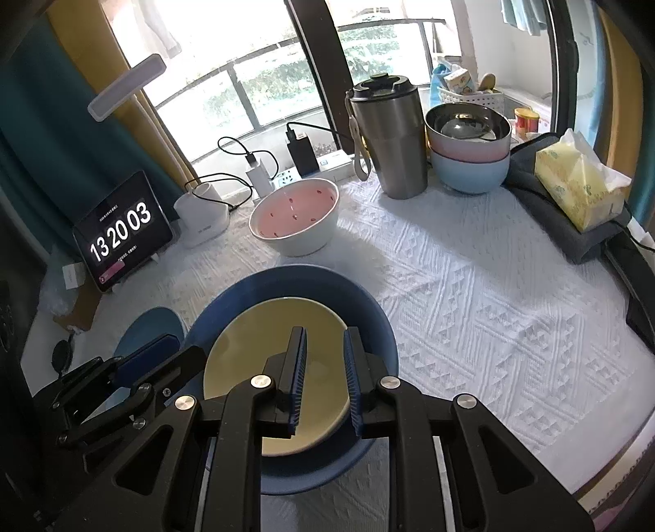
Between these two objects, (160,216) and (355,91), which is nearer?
(355,91)

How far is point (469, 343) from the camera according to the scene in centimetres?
18.3

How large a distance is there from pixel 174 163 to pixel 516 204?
0.576 metres

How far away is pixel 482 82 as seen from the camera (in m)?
0.274

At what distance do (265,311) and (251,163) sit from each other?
0.944ft

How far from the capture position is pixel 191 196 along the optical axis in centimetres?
40.6

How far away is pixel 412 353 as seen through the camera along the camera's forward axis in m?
0.198

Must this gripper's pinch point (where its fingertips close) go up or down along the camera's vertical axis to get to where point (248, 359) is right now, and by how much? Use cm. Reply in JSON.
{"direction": "down", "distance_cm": 3.6}

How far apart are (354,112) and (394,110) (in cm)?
5.5

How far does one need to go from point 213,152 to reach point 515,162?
2.028m

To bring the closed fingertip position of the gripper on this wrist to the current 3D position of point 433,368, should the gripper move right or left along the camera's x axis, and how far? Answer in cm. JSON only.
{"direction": "right", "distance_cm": 9.0}

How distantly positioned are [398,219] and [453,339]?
0.557 feet

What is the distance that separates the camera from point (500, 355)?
0.540ft

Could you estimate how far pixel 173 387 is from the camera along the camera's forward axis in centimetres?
10.3

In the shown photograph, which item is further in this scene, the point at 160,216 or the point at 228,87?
the point at 228,87

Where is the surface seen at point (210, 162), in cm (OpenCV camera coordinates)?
(-90.3, -83.8, 173.8)

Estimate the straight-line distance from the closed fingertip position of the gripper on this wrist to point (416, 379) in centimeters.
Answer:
10.7

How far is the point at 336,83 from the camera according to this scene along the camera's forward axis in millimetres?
412

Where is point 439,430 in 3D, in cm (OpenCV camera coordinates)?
(3.6, 5.1, 6.1)

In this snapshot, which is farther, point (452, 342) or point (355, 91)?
point (355, 91)

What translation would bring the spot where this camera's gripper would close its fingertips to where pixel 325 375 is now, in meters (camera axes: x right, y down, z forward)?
(0.000, 0.048, 0.057)

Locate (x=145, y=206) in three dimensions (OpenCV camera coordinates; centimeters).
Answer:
(-35.6, -12.3, 40.2)

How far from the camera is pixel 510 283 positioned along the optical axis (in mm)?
200

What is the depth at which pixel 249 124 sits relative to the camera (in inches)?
64.21

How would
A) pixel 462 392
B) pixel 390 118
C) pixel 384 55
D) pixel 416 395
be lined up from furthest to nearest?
pixel 384 55
pixel 390 118
pixel 462 392
pixel 416 395

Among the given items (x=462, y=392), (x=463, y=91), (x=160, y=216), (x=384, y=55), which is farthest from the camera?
(x=384, y=55)

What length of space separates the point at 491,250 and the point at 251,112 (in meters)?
1.894
